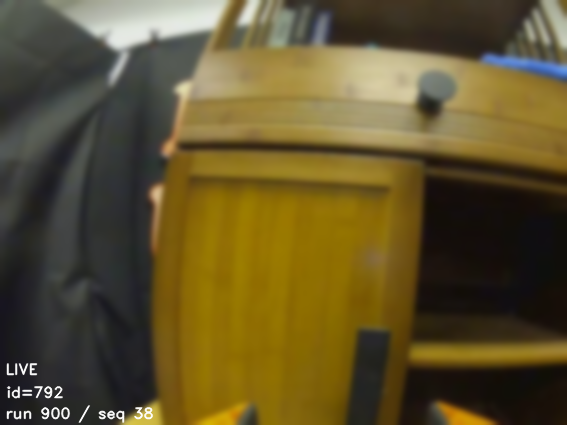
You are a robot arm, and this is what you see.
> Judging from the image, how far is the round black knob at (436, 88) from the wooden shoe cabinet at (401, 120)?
5.1 centimetres
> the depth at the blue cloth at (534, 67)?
30.9 centimetres
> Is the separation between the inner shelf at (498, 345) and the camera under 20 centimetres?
no
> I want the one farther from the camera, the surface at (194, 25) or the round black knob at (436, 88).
the surface at (194, 25)
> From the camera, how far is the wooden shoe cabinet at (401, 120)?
31.3 centimetres
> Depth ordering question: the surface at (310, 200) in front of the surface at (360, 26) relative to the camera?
yes
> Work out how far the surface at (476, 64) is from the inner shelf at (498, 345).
37.4 centimetres
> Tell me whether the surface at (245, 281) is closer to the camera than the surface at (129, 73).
yes
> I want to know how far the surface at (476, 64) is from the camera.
30.6 centimetres
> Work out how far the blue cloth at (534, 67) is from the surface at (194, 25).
118.0 centimetres
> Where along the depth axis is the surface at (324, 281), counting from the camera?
30.5 centimetres
